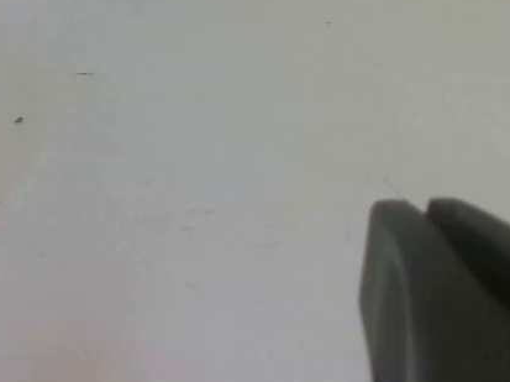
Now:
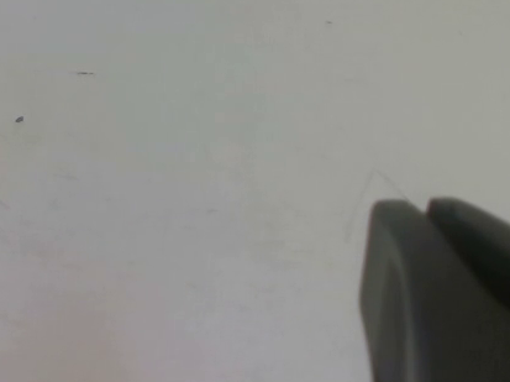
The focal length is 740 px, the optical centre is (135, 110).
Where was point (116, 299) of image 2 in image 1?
[116, 300]
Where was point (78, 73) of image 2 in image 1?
[77, 74]
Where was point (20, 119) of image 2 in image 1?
[19, 120]
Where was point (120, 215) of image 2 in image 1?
[120, 216]
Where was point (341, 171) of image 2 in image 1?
[341, 172]
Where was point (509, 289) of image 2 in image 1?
on the gripper
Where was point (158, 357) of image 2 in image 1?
[159, 359]
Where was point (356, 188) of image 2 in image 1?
[356, 189]
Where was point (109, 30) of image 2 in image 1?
[108, 31]
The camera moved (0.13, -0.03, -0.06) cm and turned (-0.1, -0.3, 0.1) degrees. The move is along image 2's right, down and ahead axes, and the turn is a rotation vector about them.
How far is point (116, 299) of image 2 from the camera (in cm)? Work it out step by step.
In image 1: (116, 300)
Lens distortion: small
Without the rotation = (116, 300) rotated by (0.1, 0.3, -0.1) degrees = (120, 299)
Disparity in x = 120 − 116 = 4 px, too small to triangulate
Depth by eye ≈ 26.3 cm
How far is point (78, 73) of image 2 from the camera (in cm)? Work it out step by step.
In image 1: (77, 74)
Lens distortion: small
Without the rotation = (77, 74) rotated by (0.1, 0.3, -0.1) degrees = (81, 73)
Disparity in x = 81 − 78 = 3 px, too small to triangulate
Depth by eye ≈ 36.1 cm
